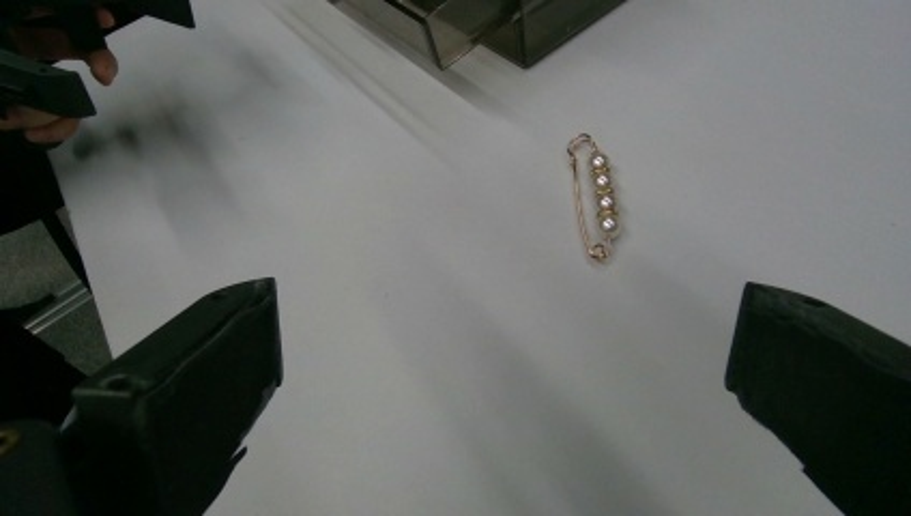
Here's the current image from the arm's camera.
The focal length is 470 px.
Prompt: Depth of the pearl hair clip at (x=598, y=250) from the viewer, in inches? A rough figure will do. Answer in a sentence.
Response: In this image, the depth of the pearl hair clip at (x=598, y=250) is roughly 9 inches.

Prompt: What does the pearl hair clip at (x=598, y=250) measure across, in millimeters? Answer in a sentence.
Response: The pearl hair clip at (x=598, y=250) has a width of 19 millimeters.

